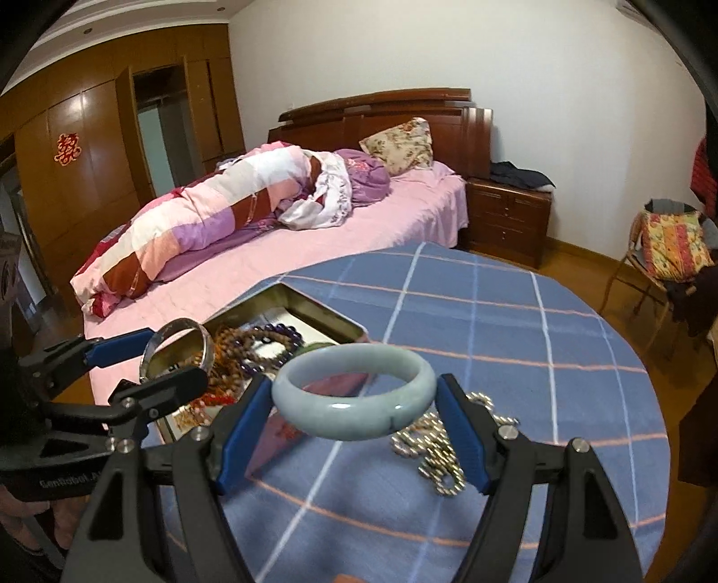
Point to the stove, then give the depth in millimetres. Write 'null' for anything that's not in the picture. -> null
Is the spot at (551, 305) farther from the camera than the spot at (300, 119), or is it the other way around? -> the spot at (300, 119)
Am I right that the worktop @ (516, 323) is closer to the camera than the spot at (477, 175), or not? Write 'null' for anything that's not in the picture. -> yes
